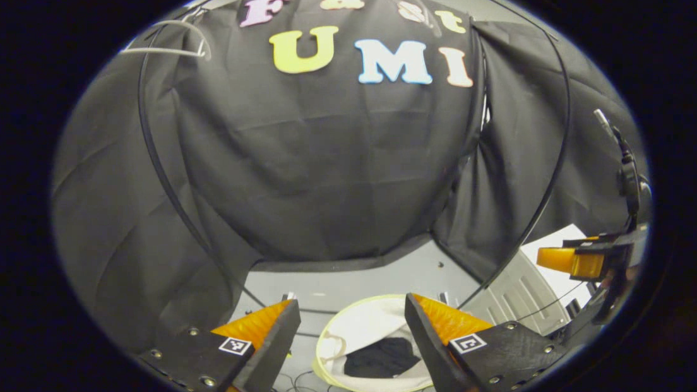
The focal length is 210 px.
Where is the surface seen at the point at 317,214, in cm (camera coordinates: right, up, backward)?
(-15.6, -10.9, -101.3)

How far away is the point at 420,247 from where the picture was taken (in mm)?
1164

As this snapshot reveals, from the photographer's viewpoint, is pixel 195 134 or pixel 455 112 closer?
pixel 195 134

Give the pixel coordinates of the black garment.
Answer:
(381, 357)

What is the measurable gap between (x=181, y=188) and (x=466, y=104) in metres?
1.631

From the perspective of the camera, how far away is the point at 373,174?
0.981 m

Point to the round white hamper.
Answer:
(359, 327)

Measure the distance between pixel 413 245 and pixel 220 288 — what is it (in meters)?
1.163

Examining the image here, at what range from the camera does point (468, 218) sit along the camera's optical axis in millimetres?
1092

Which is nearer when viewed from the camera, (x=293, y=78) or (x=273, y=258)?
(x=293, y=78)

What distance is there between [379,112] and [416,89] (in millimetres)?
277

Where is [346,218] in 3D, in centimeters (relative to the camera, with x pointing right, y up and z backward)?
(-1.2, -13.1, -104.2)

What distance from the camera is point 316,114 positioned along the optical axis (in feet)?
2.793

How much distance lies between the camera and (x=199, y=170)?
2.585 feet

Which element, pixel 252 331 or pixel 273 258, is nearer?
pixel 252 331

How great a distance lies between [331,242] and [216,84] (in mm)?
1128

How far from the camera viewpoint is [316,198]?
38.57 inches

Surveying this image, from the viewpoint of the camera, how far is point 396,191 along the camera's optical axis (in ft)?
3.380

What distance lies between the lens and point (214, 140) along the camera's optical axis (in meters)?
0.765

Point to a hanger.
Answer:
(166,39)
